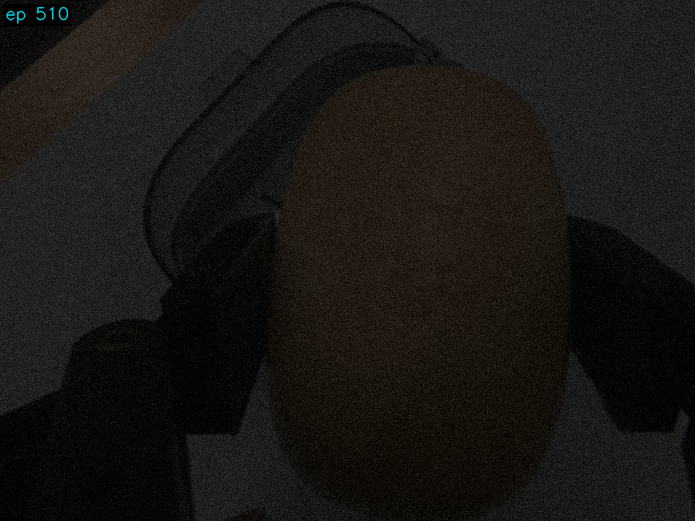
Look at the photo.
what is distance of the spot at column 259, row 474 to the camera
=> About 7.1 inches
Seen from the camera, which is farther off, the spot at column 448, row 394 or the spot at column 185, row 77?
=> The spot at column 185, row 77
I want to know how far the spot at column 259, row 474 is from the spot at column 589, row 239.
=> About 5.8 inches
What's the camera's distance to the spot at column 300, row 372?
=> About 3.3 inches
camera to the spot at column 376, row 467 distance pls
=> About 3.1 inches
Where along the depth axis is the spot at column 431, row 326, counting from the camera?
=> About 3.0 inches
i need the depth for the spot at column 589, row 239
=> About 3.6 inches
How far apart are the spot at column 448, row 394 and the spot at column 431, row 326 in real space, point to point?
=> About 0.4 inches
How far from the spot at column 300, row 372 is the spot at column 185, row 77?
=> About 7.9 inches
